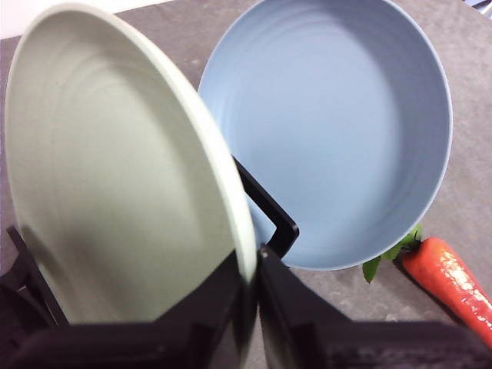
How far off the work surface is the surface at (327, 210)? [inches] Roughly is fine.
roughly 3 inches
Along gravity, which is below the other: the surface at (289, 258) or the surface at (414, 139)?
the surface at (289, 258)
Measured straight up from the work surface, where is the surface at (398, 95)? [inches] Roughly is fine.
roughly 6 inches
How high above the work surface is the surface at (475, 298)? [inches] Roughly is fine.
roughly 1 inch
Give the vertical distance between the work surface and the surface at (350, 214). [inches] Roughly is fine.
roughly 3 inches
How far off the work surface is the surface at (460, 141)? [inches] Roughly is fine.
roughly 0 inches
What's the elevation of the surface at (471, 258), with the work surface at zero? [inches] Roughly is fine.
roughly 0 inches
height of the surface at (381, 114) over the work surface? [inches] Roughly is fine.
roughly 5 inches
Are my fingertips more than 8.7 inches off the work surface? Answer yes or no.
no
